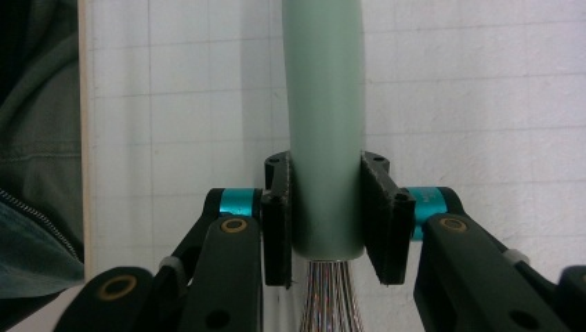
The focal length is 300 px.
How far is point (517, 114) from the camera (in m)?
0.110
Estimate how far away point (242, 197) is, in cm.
8.1
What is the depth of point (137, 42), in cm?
11.8
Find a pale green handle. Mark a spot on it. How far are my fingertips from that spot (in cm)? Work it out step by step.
Where the fingertips would meet: pixel (316, 182), depth ≈ 11.2 cm
Pale green handle: pixel (322, 22), depth ≈ 8.2 cm
Forward = object depth − fingertip depth = 8.2 − 11.2 = -3.0 cm
Right of the fingertips ≈ -0.1 cm
Down from the fingertips ≈ -4.6 cm
Total distance = √(forward² + right² + down²) = √((-3.0)² + (-0.1)² + (-4.6)²) = 5.5 cm
